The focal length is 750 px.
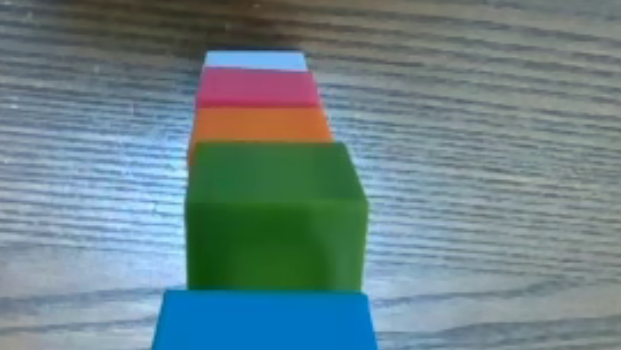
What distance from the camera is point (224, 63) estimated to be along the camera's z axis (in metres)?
0.18

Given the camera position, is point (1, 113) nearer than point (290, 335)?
No

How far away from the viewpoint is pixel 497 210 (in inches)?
8.76

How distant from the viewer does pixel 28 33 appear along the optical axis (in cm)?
19.5

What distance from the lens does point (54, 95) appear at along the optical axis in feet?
0.66

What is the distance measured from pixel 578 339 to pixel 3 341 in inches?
7.06

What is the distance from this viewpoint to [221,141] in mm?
125

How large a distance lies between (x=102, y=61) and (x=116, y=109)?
0.045ft

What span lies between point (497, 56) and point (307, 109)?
83mm

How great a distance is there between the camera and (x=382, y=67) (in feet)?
0.67

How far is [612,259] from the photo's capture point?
23.1 centimetres

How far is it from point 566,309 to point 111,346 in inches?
5.56

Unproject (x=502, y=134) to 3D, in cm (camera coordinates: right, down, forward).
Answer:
(5.3, -1.1, 21.5)

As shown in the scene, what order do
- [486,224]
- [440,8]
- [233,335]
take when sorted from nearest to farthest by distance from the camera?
[233,335], [440,8], [486,224]

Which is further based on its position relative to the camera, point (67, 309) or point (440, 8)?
point (67, 309)

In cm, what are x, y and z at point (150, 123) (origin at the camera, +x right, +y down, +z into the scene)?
(-4.4, -1.4, 20.6)

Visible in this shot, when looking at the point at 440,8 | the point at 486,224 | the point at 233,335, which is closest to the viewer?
the point at 233,335

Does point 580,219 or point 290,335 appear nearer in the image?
point 290,335

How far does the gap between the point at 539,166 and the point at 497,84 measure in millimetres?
28

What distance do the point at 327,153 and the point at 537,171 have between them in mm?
117

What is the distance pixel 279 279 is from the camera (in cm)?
10.7

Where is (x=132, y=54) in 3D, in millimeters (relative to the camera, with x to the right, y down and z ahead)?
(-48, -32, 199)

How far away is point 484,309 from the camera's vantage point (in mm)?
233
